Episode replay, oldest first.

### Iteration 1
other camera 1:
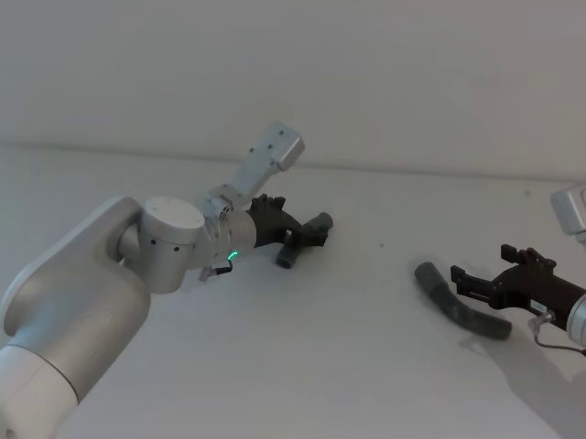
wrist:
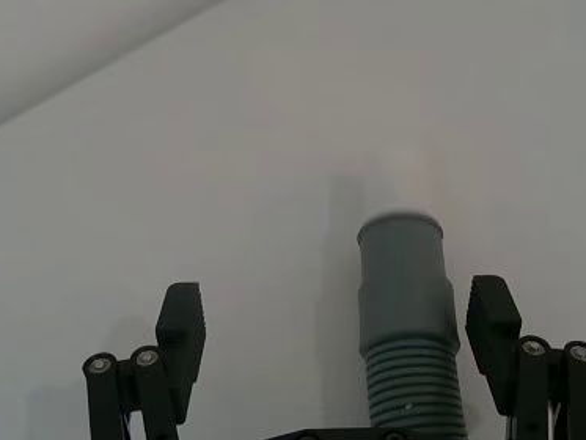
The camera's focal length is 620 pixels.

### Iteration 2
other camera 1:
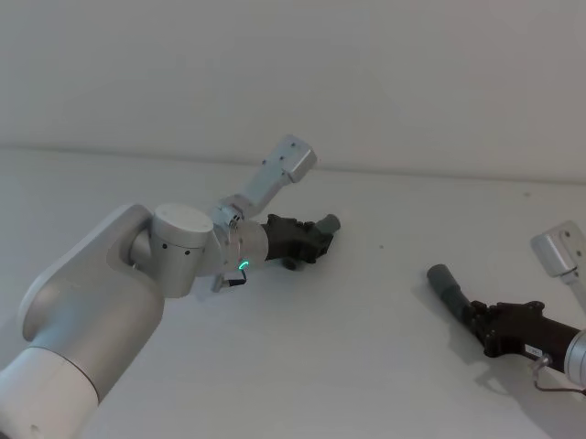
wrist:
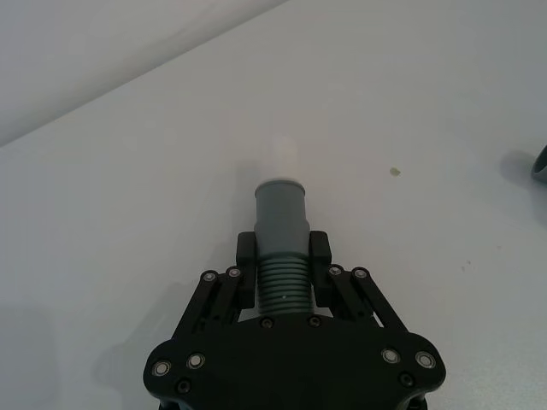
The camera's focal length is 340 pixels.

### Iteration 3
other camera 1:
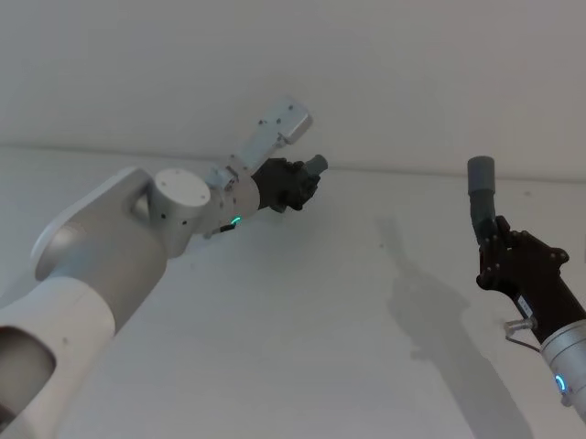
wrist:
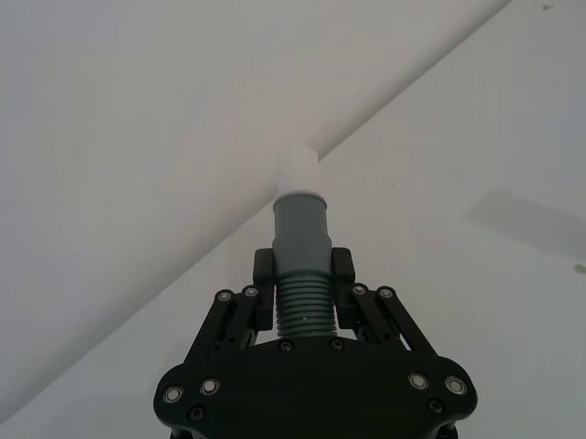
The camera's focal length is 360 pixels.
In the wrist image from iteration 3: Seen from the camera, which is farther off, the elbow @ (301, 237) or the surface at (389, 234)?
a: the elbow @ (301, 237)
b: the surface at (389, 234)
b: the surface at (389, 234)
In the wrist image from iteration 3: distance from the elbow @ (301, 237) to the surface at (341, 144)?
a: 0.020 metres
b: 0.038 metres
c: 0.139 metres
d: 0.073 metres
c: 0.139 metres
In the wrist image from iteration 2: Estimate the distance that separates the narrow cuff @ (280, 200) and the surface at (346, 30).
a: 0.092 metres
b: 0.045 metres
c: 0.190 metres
c: 0.190 metres
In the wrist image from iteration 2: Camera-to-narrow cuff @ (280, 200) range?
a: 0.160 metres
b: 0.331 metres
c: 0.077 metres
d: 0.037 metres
a: 0.160 metres
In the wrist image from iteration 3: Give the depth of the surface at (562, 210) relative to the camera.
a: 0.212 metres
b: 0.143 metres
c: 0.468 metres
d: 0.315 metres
a: 0.212 metres
